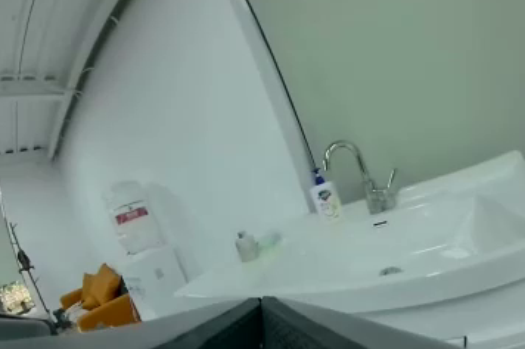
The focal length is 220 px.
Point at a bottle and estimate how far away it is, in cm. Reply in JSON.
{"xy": [326, 201], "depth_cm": 74.0}
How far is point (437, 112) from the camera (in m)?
0.687
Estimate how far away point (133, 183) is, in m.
1.381
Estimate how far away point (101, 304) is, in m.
1.875
